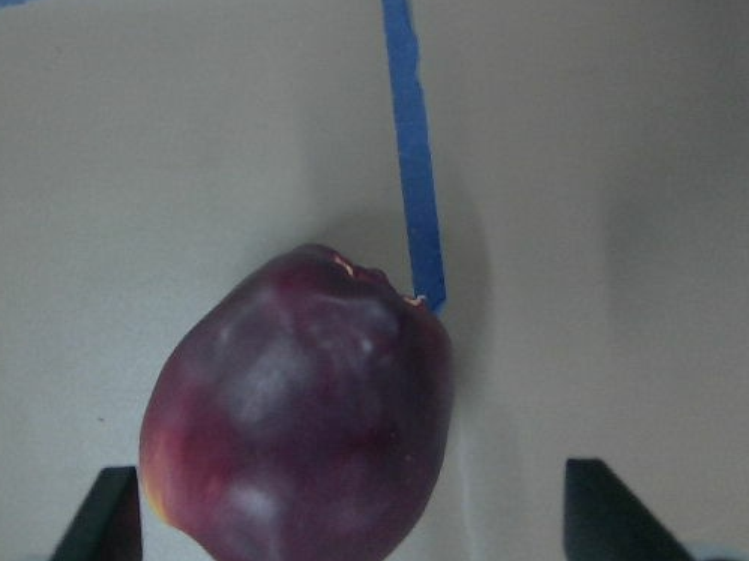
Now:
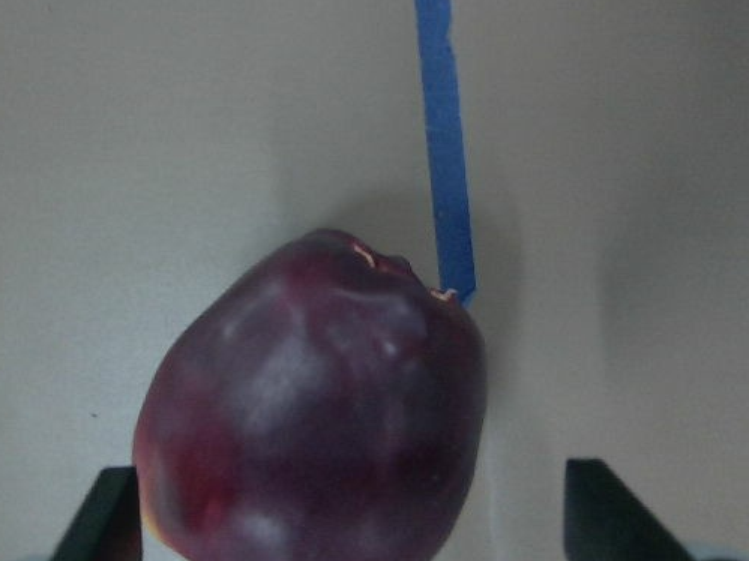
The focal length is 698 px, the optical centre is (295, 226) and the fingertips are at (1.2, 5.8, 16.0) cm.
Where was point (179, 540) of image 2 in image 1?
[182, 518]
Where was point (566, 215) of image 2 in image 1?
[526, 230]
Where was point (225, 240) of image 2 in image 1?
[219, 257]
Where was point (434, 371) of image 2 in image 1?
[405, 364]
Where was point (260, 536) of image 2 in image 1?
[255, 508]
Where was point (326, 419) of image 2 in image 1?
[311, 406]
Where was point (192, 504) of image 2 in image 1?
[194, 484]
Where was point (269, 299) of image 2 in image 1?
[261, 304]
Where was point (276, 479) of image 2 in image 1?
[269, 458]
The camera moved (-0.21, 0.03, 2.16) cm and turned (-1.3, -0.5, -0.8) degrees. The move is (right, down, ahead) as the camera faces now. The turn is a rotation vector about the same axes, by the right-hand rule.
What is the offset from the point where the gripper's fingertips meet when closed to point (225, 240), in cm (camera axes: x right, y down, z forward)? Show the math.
Same point in image 1: (219, 257)
Lens distortion: small
Corrected for the turn = (219, 257) rotated by (1.3, 0.5, 0.8) degrees = (225, 240)
Disparity in x = 225 - 225 = 0 px, too small to triangulate
Depth ≈ 20.4 cm
Right of the camera = (x - centre x) * depth / focal length = (225 - 295) * 20.4 / 698 = -2.0 cm
Down from the camera = (y - centre y) * depth / focal length = (240 - 226) * 20.4 / 698 = 0.4 cm
From the fingertips = (right, down, depth) - fingertips = (-2.0, 0.4, 20.4) - (1.2, 5.8, 16.0) = (-3.2, -5.4, 4.4) cm
Between the fingers? no
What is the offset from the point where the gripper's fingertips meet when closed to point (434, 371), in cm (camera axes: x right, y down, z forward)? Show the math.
Same point in image 1: (405, 364)
Lens distortion: small
Corrected for the turn = (405, 364) rotated by (1.3, 0.5, 0.8) degrees = (409, 349)
Disparity in x = 409 - 434 = -25 px
Pixels from centre = 409 - 295 = 114 px
Depth = (focal length * move right - pixels from centre * move ahead) / disparity = (698 * (-0.21) - 114 * 2.16) / (-25) = (-146.58 - 246.24) / (-25) = -392.82 / (-25) = 15.7 cm
Right of the camera = (x - centre x) * depth / focal length = (434 - 295) * 15.7 / 698 = 3.1 cm
Down from the camera = (y - centre y) * depth / focal length = (371 - 226) * 15.7 / 698 = 3.3 cm
From the fingertips = (right, down, depth) - fingertips = (3.1, 3.3, 15.7) - (1.2, 5.8, 16.0) = (1.9, -2.5, -0.3) cm
Between the fingers? no
